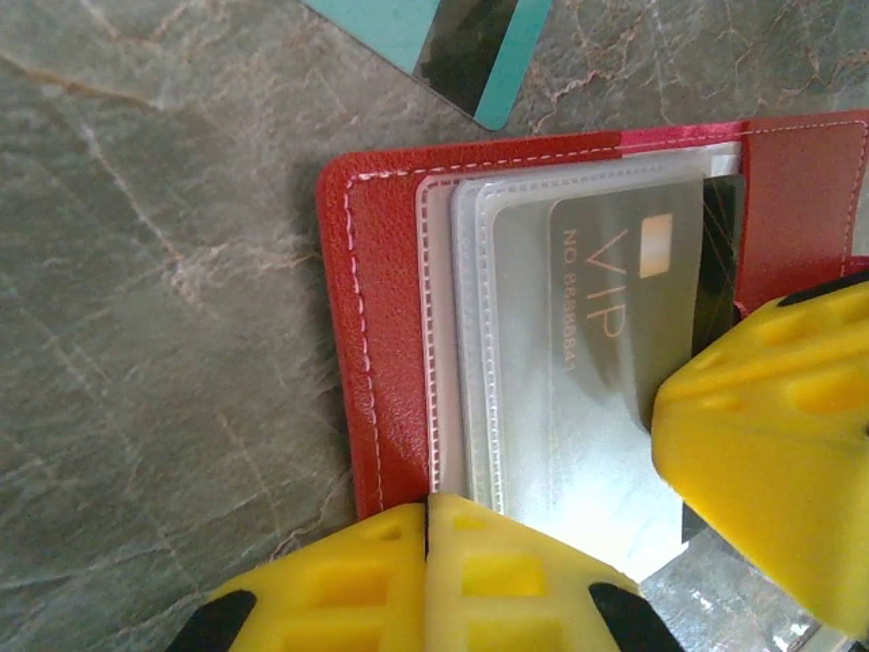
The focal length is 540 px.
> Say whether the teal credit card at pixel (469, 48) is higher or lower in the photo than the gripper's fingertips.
Higher.
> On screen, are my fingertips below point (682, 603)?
No.
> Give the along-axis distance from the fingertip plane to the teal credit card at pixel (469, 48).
0.024 metres.
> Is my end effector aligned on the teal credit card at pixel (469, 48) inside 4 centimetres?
no
